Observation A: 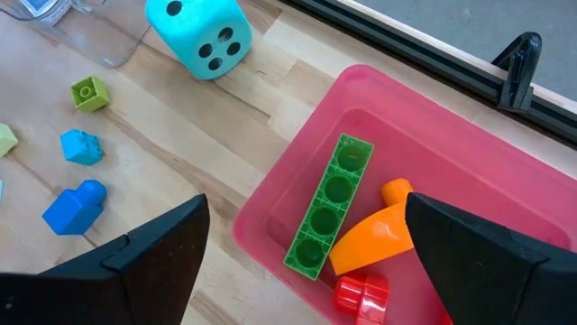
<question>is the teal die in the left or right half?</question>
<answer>Left</answer>
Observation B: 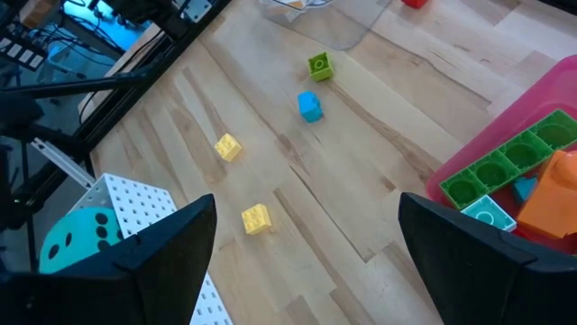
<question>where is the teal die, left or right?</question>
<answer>Left</answer>
